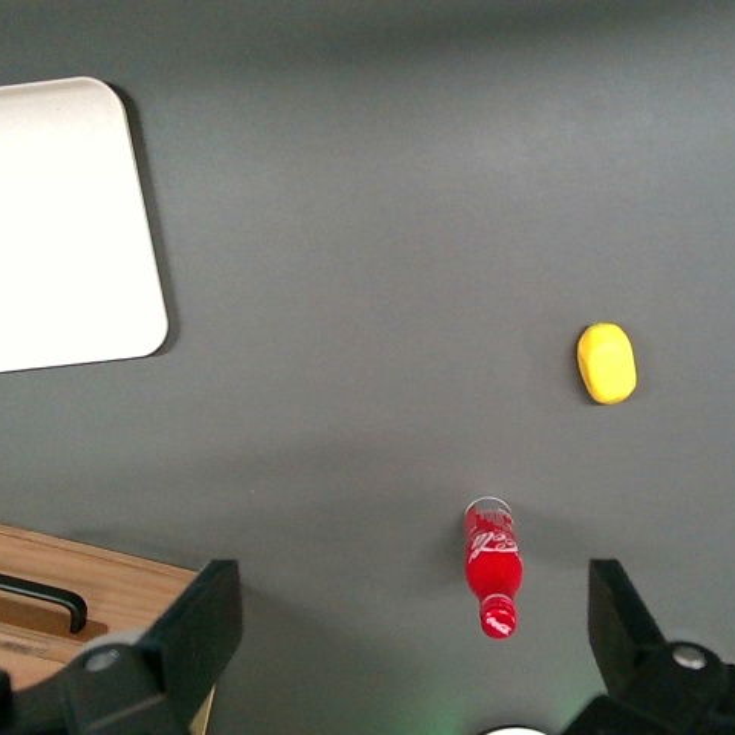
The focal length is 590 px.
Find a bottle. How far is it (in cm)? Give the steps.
Position in the image: (493, 567)
Opposite edges: (465, 568), (521, 567)
Apparent size = √((521 - 465)² + (568 - 567)²) = 56 px
Actual size ≈ 4.8 cm
Distance = focal length · actual size / apparent size = 590 · 4.8 / 56 = 50.6 cm
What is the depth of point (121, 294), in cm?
59.6
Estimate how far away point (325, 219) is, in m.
0.583
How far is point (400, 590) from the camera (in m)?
0.657
